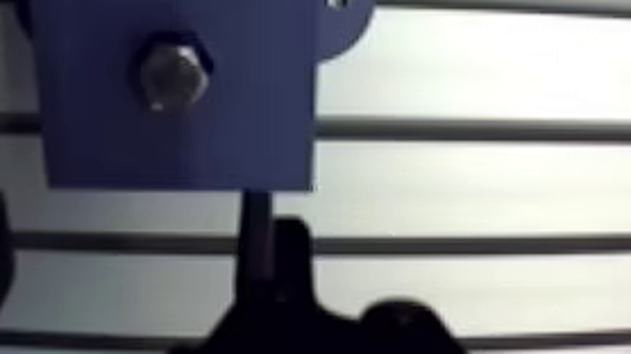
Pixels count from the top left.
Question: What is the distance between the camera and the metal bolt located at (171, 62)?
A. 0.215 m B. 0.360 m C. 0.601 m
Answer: A

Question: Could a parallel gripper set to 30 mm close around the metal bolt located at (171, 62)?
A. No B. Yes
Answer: B

